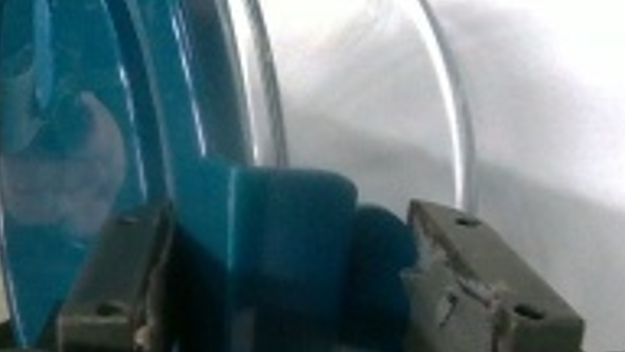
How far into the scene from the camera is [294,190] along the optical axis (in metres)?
0.09

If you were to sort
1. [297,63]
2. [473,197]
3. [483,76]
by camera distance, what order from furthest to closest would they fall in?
1. [297,63]
2. [483,76]
3. [473,197]

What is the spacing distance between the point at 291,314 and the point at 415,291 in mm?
19

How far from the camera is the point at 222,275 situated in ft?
0.28

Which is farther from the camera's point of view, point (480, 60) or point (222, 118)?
point (480, 60)

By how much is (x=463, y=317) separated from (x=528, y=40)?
0.424 feet

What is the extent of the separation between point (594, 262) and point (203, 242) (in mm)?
106

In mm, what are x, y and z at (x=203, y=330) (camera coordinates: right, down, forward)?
(-14, 20, 88)

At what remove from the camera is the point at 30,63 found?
6.80 inches

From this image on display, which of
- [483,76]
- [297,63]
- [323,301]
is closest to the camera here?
[323,301]

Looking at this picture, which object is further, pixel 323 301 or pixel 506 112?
pixel 506 112

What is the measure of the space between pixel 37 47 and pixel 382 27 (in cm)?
11.1

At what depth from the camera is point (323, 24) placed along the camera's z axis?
0.25 metres

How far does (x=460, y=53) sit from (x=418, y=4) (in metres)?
0.02

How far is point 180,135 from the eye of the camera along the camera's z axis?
0.09 m

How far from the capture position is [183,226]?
0.09m

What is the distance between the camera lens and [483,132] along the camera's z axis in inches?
7.65

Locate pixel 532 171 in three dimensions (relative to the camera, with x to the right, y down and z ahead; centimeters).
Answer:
(5.2, -0.1, 18.1)

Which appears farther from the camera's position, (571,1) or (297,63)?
(297,63)

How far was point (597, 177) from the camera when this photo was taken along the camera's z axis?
17.0 centimetres

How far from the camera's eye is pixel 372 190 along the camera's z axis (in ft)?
0.69

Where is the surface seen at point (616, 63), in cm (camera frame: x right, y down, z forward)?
(7.0, -2.6, 17.8)
